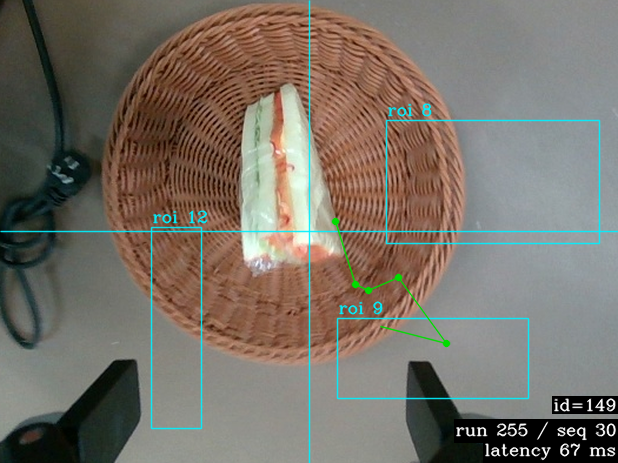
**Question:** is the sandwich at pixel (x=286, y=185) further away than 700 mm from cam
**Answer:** no

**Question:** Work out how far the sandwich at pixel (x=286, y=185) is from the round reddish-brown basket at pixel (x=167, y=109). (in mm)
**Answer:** 145 mm

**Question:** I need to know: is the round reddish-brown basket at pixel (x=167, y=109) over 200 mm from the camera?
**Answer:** yes

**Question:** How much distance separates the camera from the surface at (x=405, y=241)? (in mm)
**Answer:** 393 mm

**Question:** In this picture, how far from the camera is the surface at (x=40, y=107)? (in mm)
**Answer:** 425 mm

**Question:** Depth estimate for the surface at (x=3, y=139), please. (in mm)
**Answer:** 437 mm

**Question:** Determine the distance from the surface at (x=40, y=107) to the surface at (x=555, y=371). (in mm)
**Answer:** 546 mm

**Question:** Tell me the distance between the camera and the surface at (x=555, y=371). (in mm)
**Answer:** 432 mm

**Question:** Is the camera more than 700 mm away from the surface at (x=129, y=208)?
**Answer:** no

